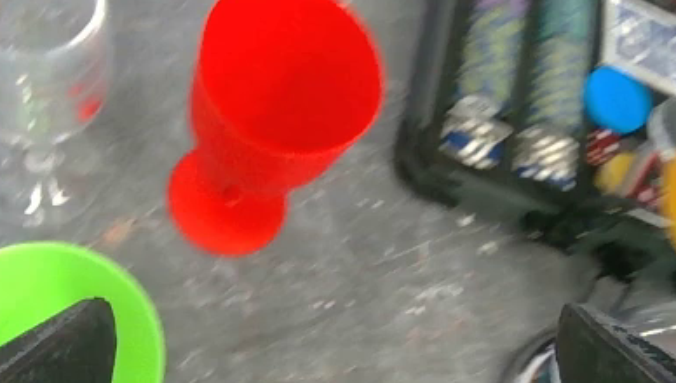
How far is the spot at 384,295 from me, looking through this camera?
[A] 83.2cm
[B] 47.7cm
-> B
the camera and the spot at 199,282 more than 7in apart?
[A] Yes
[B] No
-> A
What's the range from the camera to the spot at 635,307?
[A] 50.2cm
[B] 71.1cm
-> A
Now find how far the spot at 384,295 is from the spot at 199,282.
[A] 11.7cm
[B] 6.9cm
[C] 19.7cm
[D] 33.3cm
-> A
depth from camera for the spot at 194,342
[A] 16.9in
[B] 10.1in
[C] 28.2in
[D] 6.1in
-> A
